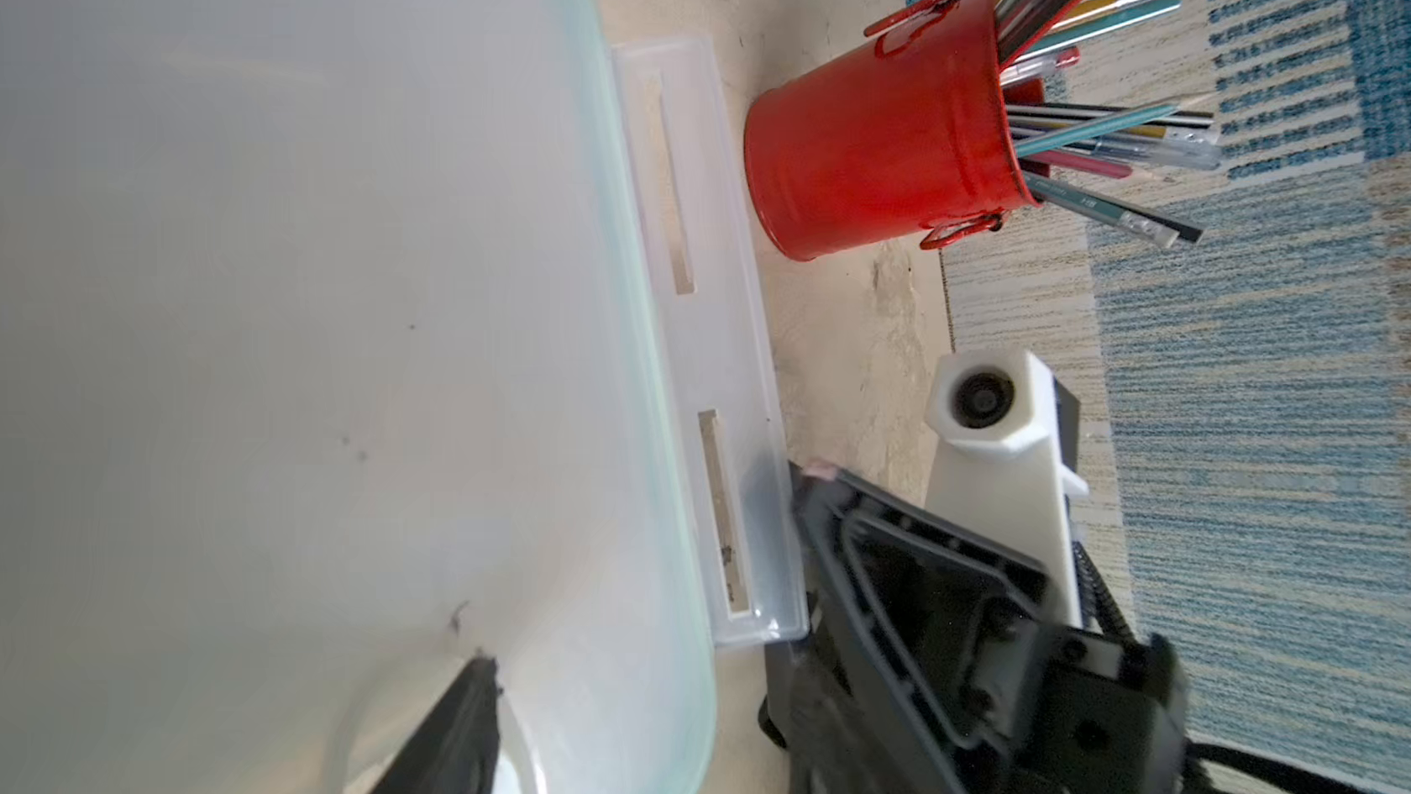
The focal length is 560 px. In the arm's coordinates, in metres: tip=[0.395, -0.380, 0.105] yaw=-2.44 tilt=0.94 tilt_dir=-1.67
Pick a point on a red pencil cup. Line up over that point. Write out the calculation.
Red pencil cup: pixel (876, 144)
Going straight down, the gripper lands at: (429, 589)
Error right in the picture ≈ 0.168 m
Error up in the picture ≈ 0.160 m
Picture right, in the arm's axes = (cos(yaw), sin(yaw)) = (cos(-2.44), sin(-2.44)) = (-0.764, -0.645)
Picture up, in the arm's axes = (-sin(yaw), cos(yaw)) = (0.645, -0.764)
Move = error right × picture right + error up × picture up = 0.168 × (-0.764, -0.645) + 0.160 × (0.645, -0.764) = (-0.025, -0.231) m
New position = tip + move = (0.395, -0.380) + (-0.025, -0.231) = (0.370, -0.611) m
Distance to move = √((-0.025)² + (-0.231)²) = 0.232 m
Lined up to begin with (within 0.02 m)? 0.232 ≥ 0.02, so no
